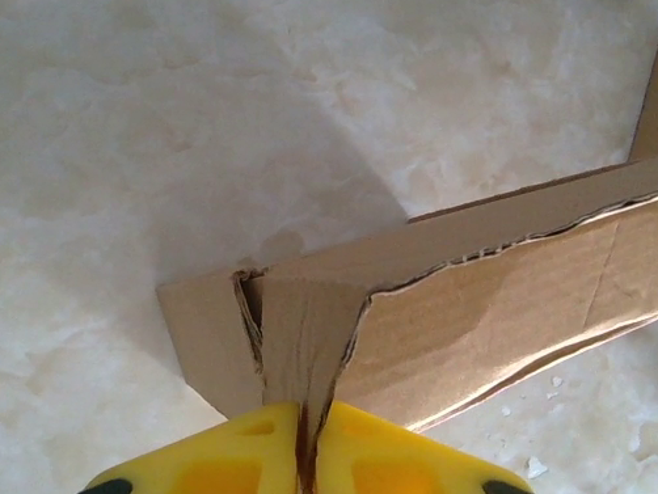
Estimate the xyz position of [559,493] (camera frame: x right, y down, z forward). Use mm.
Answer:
(148, 159, 340)

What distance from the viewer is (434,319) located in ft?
0.423

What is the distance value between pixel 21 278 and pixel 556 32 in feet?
1.291

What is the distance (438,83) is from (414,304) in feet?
0.818

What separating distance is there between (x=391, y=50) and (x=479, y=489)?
12.00 inches

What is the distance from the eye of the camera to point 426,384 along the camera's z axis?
0.129 meters

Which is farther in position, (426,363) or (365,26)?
(365,26)

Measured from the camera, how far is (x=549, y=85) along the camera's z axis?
1.251 feet

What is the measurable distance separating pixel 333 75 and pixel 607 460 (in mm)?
315

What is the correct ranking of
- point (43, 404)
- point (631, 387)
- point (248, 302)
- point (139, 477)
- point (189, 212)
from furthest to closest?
point (631, 387) > point (189, 212) > point (43, 404) > point (248, 302) > point (139, 477)

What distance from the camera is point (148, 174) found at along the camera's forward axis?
0.838ft

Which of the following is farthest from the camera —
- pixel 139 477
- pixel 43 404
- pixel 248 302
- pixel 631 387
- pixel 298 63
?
pixel 631 387

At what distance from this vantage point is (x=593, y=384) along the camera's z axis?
363 mm

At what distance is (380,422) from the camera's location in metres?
0.082

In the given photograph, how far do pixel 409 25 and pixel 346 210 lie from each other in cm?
13.4

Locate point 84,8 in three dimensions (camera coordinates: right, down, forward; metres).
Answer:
(-0.124, -0.121, 0.251)

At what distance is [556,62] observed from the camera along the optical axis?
38.8cm

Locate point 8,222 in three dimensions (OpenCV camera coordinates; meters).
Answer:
(-0.147, -0.011, 0.227)

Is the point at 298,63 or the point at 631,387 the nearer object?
the point at 298,63

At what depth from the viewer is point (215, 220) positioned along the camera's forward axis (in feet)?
0.877

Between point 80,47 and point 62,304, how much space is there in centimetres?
12.7

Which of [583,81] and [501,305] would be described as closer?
[501,305]

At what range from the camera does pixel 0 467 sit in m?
0.215
